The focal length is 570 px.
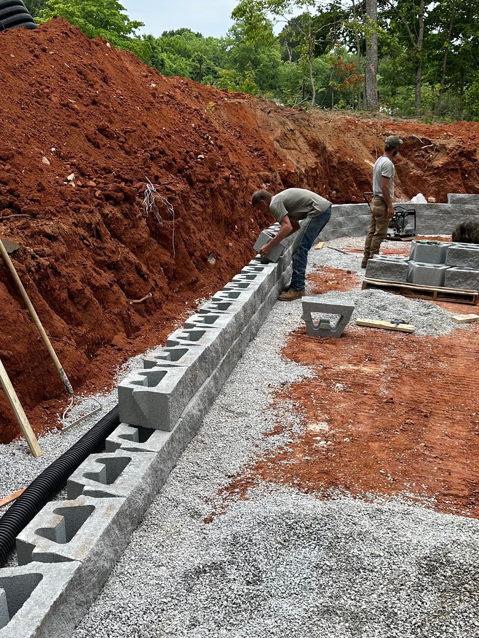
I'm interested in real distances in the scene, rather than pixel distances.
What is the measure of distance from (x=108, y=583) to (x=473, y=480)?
9.59ft

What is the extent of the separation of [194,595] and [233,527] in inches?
27.0

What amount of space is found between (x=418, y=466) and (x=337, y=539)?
4.43ft

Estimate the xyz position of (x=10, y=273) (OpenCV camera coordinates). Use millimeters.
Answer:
(-2244, -450, 5440)

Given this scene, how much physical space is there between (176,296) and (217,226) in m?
2.32

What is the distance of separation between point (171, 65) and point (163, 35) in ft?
78.2

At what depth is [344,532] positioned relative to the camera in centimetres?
372

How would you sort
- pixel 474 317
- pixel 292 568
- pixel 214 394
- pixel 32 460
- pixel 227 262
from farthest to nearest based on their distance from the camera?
pixel 227 262 > pixel 474 317 > pixel 214 394 > pixel 32 460 > pixel 292 568

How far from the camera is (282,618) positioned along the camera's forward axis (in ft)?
9.89

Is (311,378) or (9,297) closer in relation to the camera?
(9,297)

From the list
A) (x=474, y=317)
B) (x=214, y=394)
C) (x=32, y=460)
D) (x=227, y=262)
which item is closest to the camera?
(x=32, y=460)

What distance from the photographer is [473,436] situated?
5.25 meters

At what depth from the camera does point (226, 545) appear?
3.59 m

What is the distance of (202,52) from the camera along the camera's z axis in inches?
2023

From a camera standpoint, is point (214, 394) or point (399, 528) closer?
point (399, 528)

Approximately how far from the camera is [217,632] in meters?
2.91

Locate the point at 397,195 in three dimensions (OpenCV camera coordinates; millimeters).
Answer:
(4674, -3669, 17720)

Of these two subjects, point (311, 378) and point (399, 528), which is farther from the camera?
point (311, 378)

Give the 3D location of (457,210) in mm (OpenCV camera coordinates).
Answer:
(5956, -2948, 16362)

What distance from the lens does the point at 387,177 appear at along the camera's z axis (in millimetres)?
9772

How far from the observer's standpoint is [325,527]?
3768 millimetres

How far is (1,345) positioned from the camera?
16.6 ft

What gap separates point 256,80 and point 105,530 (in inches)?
2003
